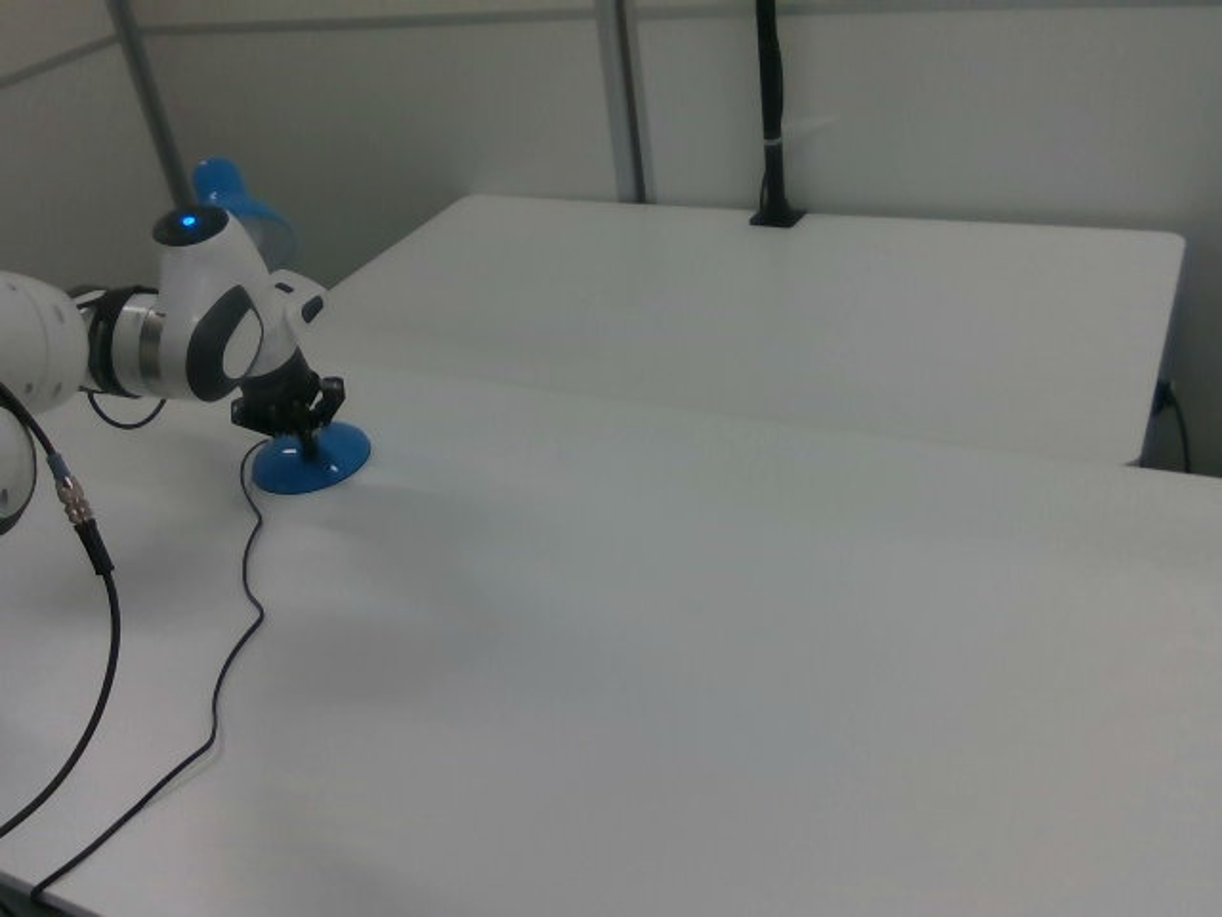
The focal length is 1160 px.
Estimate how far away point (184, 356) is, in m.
1.038
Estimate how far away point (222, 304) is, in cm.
106.6
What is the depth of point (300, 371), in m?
1.238
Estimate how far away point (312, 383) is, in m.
1.269
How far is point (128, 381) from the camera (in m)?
1.063
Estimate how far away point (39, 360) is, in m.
0.814
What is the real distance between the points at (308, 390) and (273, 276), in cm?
12.9
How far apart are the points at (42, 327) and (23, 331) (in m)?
0.020
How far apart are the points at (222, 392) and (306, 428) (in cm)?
24.7
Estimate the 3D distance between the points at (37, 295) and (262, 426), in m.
0.485
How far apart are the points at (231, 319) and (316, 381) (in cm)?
22.1
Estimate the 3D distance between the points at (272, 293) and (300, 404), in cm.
15.9
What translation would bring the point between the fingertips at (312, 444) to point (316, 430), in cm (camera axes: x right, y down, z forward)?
1.2, -1.5, -2.9
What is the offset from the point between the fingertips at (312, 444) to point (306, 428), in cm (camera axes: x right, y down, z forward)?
0.5, -1.7, -4.4
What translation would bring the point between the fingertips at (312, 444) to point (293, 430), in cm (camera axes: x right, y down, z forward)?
-1.0, -1.5, -4.6
